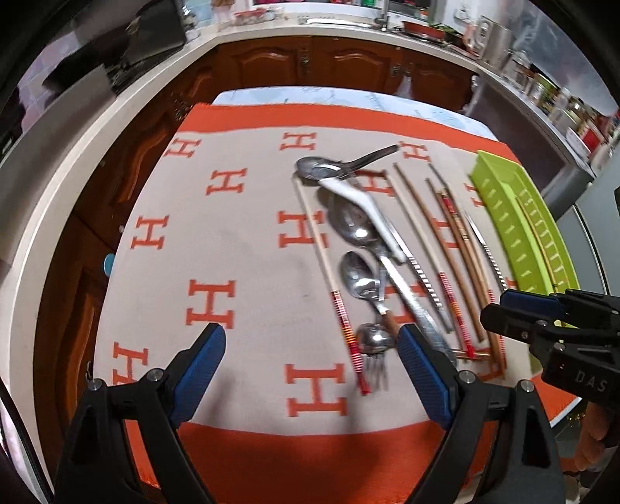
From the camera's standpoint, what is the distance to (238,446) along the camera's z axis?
0.465ft

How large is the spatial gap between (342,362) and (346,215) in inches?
5.34

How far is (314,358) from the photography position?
0.179 meters

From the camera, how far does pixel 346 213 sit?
22.7 centimetres

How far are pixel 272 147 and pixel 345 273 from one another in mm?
203

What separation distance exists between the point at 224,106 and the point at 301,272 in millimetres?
347

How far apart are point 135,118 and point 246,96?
9.03 inches

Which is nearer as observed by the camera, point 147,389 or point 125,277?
point 147,389

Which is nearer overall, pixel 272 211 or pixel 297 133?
pixel 272 211

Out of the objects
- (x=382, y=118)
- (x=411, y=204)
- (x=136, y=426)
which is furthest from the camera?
(x=382, y=118)

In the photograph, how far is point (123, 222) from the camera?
31.7cm

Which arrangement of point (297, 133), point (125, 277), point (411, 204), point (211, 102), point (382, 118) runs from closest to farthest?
point (125, 277)
point (411, 204)
point (297, 133)
point (382, 118)
point (211, 102)

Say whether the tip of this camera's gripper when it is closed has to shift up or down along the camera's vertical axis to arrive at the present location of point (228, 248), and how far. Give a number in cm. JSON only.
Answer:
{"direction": "up", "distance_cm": 4.8}

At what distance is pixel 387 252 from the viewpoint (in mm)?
224

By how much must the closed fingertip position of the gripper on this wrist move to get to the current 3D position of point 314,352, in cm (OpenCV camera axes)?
(0.5, 3.7, 5.1)

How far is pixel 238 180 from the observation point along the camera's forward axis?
0.865ft

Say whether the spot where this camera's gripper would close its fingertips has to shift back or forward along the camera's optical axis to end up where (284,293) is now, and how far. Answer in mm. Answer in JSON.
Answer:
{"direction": "forward", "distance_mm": 73}

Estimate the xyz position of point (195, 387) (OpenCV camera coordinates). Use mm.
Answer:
(-45, 49, 78)

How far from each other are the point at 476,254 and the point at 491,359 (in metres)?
0.118

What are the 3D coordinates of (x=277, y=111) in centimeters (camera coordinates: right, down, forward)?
(-5.3, -25.8, 34.4)

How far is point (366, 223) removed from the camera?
0.736 feet

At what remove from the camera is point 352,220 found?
226mm

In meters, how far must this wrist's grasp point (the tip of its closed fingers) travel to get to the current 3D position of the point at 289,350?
0.064

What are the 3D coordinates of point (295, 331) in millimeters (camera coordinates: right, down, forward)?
(-11, 56, 189)

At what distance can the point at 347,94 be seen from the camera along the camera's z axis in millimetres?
403

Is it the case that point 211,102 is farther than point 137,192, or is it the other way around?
point 211,102

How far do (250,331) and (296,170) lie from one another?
7.59 inches
